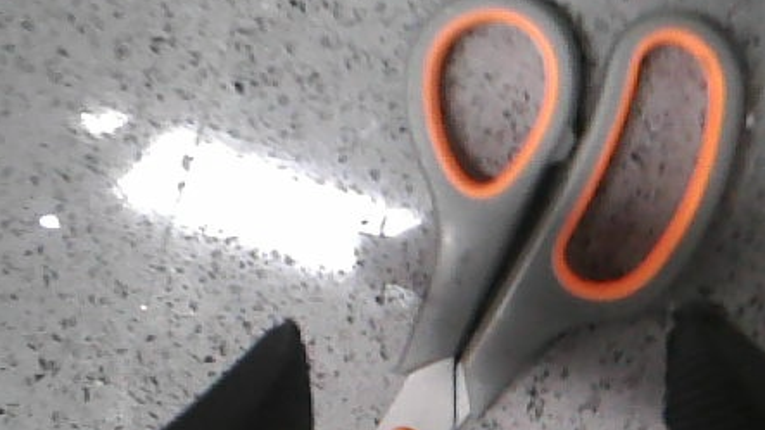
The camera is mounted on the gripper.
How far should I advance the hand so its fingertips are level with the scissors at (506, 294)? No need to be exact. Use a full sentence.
In the gripper's forward direction, the gap from the tips to the scissors at (506, 294) measures 3in.
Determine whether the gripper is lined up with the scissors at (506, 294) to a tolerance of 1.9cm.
No
